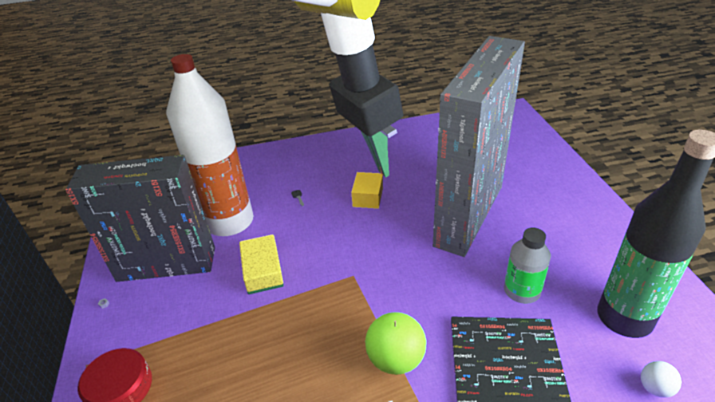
Input: What depth does the camera see the sponge at column 260, row 264 at?
Output: Depth: 0.805 m.
Input: Depth of the box at column 474, row 141 from the viewer?
Output: Roughly 0.696 m from the viewpoint.
Input: Which would the camera see as farther away: the block at column 367, row 190 or the surface at column 537, row 303?
Output: The block at column 367, row 190 is deeper.
Input: Distance from the box at column 474, row 141 to the sponge at column 260, row 264?
Output: Estimated: 0.370 m.
Input: From the camera, how far is the bottle at column 527, row 267?
Output: It's about 0.715 m away.
Input: Is the surface at column 504, row 301 nearer the camera than the surface at column 432, row 167, or is it the reverse?
Output: The surface at column 504, row 301 is closest.
Input: What's the distance from my viewpoint to the surface at column 614, row 265?
Output: The surface at column 614, row 265 sits about 0.684 m away.
